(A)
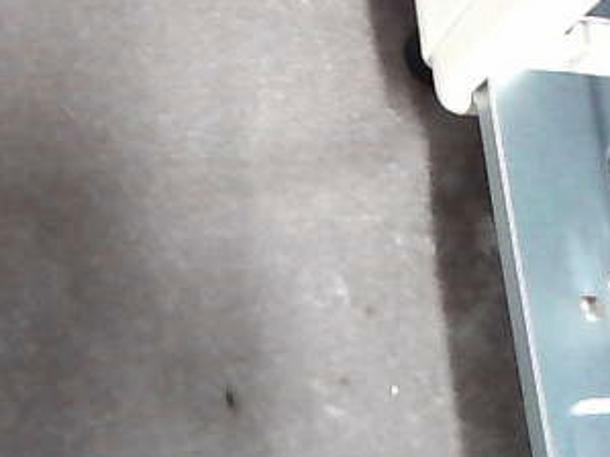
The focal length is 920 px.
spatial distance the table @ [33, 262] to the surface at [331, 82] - 9.3 cm
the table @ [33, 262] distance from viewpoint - 21.0 cm
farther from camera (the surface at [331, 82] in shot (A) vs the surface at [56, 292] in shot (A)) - The surface at [331, 82] in shot (A)
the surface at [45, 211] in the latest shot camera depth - 21.5 cm
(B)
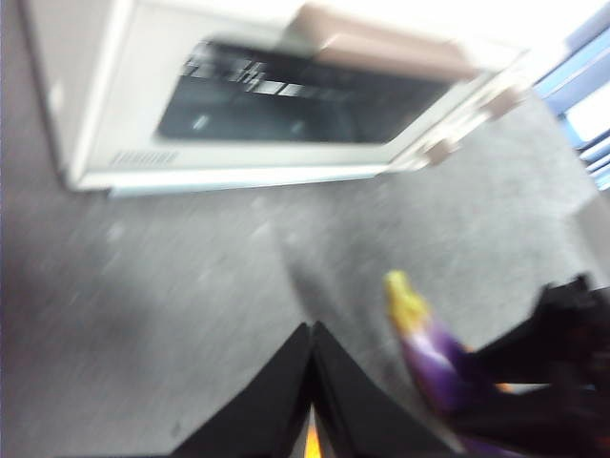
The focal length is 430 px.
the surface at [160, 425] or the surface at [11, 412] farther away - The surface at [160, 425]
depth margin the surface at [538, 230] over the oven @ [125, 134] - 40.5 cm
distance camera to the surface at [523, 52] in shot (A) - 21.1 cm
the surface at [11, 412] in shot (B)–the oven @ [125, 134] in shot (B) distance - 16.6 cm
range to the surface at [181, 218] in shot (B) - 34.4 cm
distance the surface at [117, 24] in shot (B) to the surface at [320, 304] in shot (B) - 26.1 cm
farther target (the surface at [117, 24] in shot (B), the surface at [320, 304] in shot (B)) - The surface at [320, 304] in shot (B)
